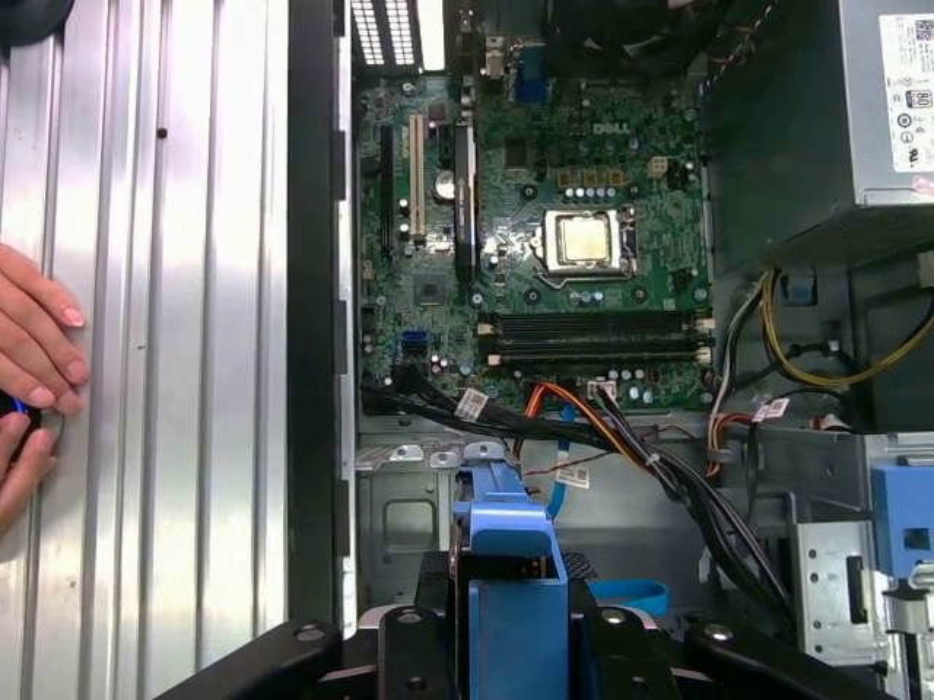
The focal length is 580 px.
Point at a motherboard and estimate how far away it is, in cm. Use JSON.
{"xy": [530, 225], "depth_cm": 41.5}
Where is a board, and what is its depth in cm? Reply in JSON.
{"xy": [588, 142], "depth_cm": 42.1}
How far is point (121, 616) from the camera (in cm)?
40.4
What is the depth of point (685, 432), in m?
0.408
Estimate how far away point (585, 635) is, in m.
0.106
